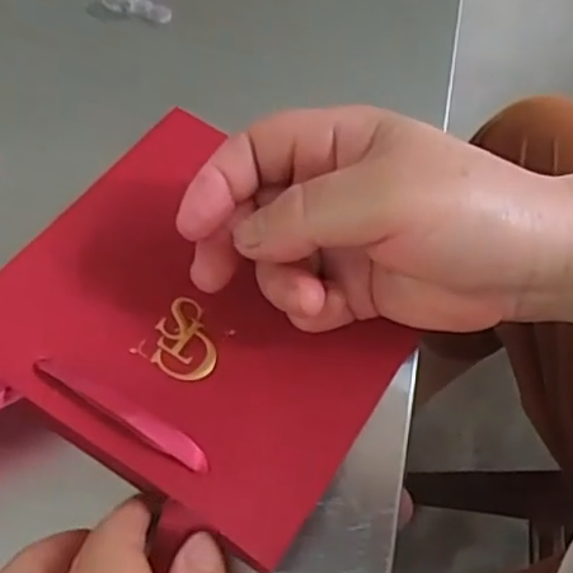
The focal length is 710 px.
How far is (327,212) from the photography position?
0.219m

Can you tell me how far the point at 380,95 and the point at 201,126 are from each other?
1.317ft

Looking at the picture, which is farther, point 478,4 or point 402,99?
point 478,4

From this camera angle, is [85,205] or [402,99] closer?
[85,205]

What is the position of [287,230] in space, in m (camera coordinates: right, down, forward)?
(0.000, -0.017, 0.224)

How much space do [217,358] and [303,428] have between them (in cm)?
4.1

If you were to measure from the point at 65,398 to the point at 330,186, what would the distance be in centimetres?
11.2

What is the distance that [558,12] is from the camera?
133.5 cm

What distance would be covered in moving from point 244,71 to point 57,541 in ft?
1.601

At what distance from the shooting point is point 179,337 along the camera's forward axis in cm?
26.1

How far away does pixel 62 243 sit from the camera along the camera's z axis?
269 millimetres

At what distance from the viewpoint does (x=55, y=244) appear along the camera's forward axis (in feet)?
0.879

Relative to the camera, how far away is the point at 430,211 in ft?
0.699

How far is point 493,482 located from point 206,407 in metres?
0.525

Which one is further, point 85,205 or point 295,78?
point 295,78

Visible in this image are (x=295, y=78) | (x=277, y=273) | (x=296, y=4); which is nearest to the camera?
(x=277, y=273)

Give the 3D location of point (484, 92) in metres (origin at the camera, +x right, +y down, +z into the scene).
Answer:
(0.329, -0.321, 1.190)

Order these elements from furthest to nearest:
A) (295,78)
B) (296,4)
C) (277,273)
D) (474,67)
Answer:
(474,67) → (295,78) → (296,4) → (277,273)

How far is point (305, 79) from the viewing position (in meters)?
0.654

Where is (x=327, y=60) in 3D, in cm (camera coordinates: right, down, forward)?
(3.6, -19.8, 63.9)

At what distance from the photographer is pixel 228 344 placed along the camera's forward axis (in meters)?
0.263

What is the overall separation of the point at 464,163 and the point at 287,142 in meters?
0.060

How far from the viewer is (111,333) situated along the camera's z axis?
0.838 ft
